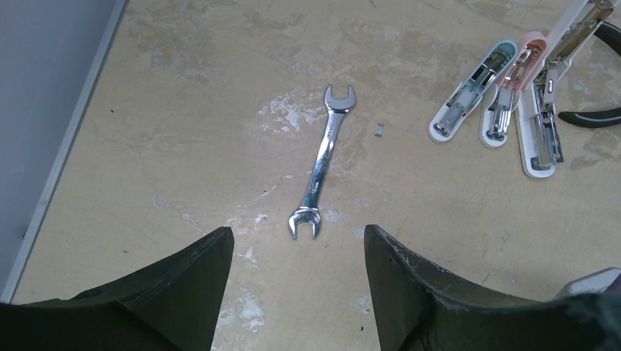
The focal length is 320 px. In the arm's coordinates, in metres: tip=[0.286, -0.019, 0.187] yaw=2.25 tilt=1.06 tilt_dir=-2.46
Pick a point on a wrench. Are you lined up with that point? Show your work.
Wrench: pixel (339, 106)
Spot straight below the gripper: (306, 242)
Gap right in the image ~ 0.035 m
Gap up in the image ~ 0.144 m
Image right, in the arm's axes = (cos(yaw), sin(yaw)) = (cos(2.25), sin(2.25)) = (-0.628, 0.778)
Image up, in the arm's axes = (-sin(yaw), cos(yaw)) = (-0.778, -0.628)
Move = gap right * image right + gap up * image up = 0.035 * (-0.628, 0.778) + 0.144 * (-0.778, -0.628) = (-0.134, -0.063) m
New position = tip + move = (0.286, -0.019) + (-0.134, -0.063) = (0.152, -0.082) m
Distance to move = sqrt((-0.134)**2 + (-0.063)**2) = 0.148 m
Lined up (within 0.02 m)? 0.148 >= 0.02, so no
